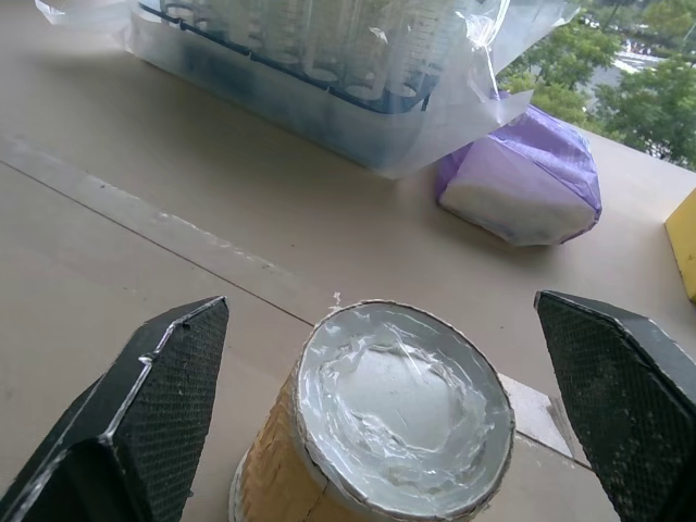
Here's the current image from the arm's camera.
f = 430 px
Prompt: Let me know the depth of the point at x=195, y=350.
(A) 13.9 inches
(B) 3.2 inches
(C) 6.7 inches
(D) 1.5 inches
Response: B

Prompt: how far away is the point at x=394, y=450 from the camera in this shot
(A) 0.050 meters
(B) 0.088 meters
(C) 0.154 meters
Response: B

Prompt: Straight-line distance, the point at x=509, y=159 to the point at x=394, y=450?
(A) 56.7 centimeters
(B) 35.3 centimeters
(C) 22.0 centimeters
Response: C

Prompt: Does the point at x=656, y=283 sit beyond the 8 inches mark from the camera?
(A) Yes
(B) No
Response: A

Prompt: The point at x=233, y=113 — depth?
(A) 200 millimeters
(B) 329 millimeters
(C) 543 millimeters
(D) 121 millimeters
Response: B

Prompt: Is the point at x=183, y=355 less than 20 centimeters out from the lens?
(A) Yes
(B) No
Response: A

